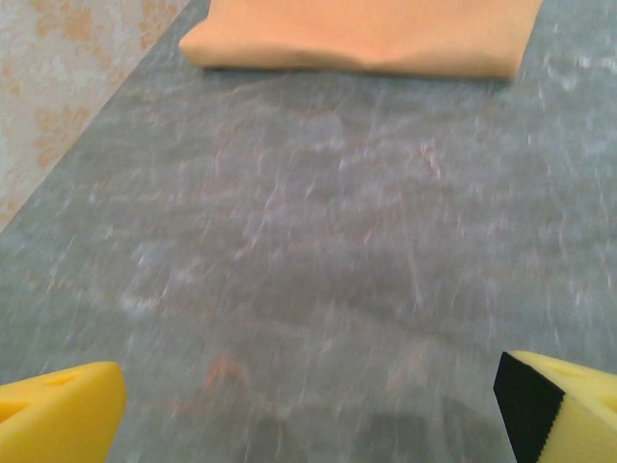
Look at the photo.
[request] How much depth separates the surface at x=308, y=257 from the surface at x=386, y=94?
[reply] ~4.0 centimeters
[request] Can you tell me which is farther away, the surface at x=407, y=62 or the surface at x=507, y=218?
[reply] the surface at x=407, y=62
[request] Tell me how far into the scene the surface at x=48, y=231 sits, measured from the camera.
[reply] ~22.0 centimeters
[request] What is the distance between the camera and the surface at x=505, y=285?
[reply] ~15.4 centimeters
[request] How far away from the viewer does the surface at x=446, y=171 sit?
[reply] ~18.5 centimeters
